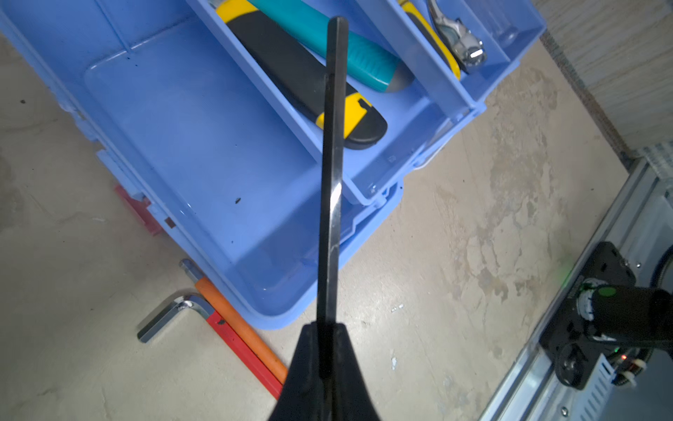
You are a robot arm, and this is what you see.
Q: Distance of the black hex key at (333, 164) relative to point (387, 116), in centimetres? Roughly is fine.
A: Approx. 13 centimetres.
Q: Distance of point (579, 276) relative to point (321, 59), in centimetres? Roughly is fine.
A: Approx. 43 centimetres.
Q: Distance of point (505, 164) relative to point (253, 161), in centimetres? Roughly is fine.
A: Approx. 34 centimetres.
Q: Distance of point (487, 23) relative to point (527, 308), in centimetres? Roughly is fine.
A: Approx. 30 centimetres.
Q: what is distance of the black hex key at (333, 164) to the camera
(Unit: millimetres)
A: Approx. 85 millimetres.
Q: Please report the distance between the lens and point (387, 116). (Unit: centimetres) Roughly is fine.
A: Approx. 19 centimetres.
